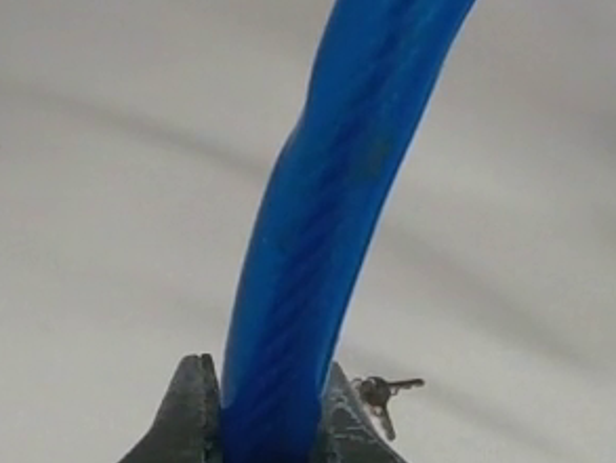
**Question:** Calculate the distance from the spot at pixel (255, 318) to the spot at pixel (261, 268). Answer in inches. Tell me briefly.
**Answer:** The distance is about 0.2 inches.

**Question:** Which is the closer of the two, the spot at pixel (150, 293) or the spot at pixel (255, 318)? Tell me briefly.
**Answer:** The spot at pixel (255, 318), I think.

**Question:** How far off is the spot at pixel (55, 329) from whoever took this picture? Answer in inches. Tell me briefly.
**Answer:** The camera is 19.2 inches from the spot at pixel (55, 329).

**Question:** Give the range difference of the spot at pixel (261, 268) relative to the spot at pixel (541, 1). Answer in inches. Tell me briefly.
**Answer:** That's about -20.2 inches.

